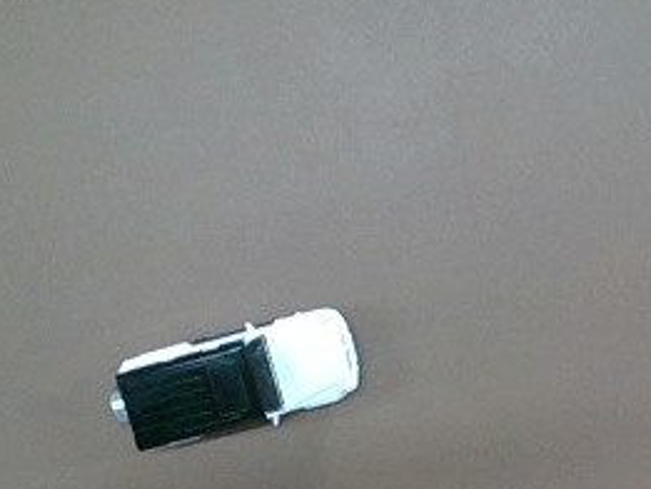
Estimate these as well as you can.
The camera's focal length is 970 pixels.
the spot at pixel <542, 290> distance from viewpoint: 537 mm
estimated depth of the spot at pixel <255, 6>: 547 mm
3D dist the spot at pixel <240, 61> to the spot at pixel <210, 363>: 165 mm
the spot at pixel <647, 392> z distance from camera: 532 mm
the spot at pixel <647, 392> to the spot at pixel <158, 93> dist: 318 mm
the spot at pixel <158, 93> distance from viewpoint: 552 mm
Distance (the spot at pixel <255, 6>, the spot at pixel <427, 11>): 92 mm
